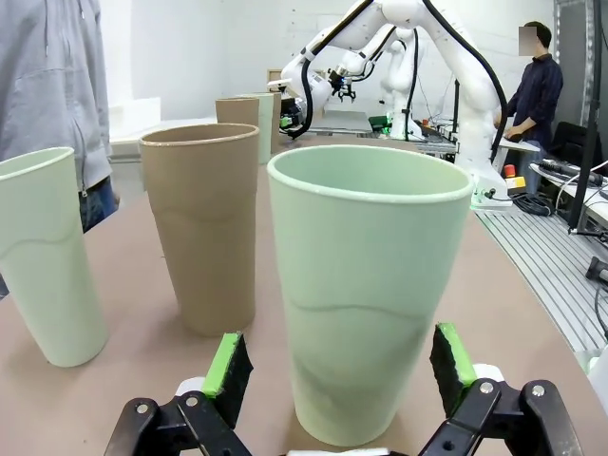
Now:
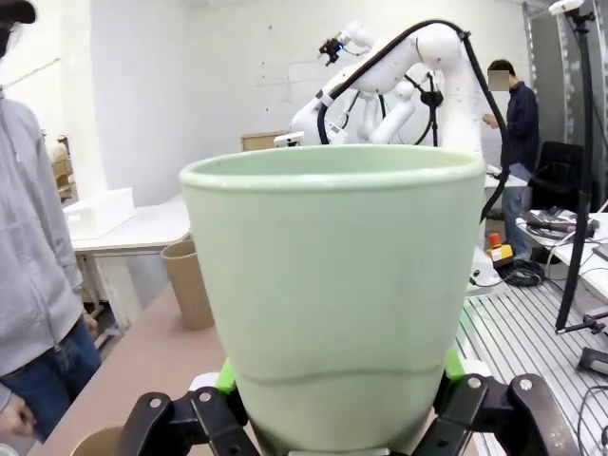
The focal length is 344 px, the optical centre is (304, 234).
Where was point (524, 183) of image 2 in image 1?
[536, 148]
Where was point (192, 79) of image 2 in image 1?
[223, 16]
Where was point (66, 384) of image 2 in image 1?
hidden
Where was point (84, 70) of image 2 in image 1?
out of view
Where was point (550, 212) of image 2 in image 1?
[561, 162]
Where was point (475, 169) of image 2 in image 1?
on the gripper
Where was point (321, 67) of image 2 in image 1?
hidden
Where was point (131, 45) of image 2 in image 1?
out of view
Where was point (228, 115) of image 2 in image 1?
[254, 55]
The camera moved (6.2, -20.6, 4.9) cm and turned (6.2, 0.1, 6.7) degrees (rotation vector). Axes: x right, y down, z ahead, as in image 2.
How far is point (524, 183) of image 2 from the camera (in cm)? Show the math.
Same point in image 1: (536, 148)
Lens distortion: too large to triangulate
Estimated depth ≈ 191.9 cm
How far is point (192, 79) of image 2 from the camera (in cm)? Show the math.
Same point in image 1: (223, 16)
Lens distortion: too large to triangulate
Estimated depth ≈ 309.2 cm
